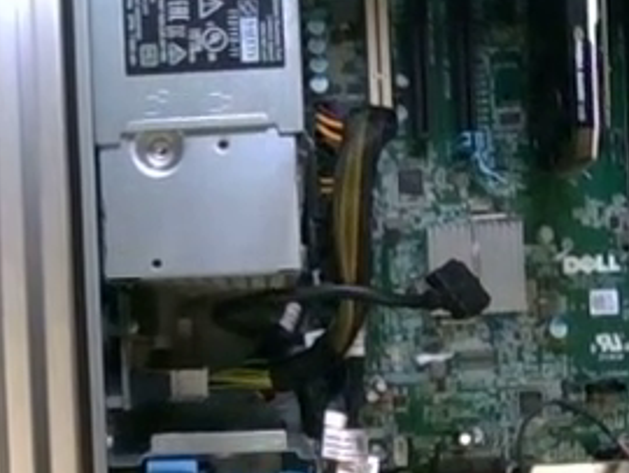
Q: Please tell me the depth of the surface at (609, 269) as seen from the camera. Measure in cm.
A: 45 cm
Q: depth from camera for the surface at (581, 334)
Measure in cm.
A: 44 cm
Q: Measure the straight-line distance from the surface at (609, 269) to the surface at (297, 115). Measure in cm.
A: 22 cm
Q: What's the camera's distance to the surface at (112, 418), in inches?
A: 12 in
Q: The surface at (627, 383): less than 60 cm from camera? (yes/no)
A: yes
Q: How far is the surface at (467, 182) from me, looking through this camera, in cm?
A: 45 cm
